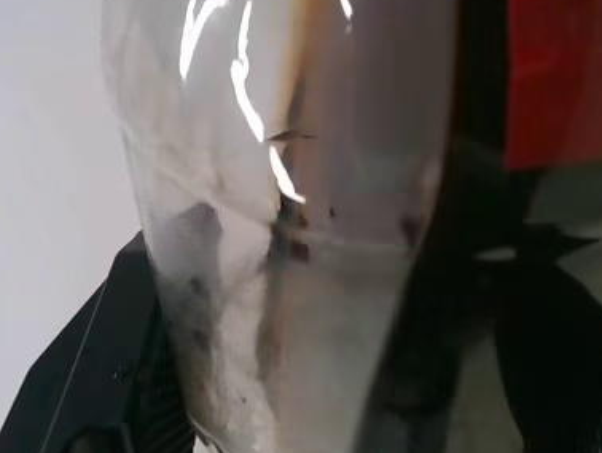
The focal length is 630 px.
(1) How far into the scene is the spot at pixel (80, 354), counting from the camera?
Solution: 0.067 meters.
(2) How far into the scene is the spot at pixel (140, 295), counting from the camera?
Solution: 0.072 meters.
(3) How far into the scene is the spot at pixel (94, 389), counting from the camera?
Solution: 0.064 meters.
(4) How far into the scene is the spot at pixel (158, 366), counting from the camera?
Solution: 0.069 meters.
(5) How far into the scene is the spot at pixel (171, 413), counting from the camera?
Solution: 0.072 meters.
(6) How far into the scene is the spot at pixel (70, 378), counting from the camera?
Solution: 0.065 meters.
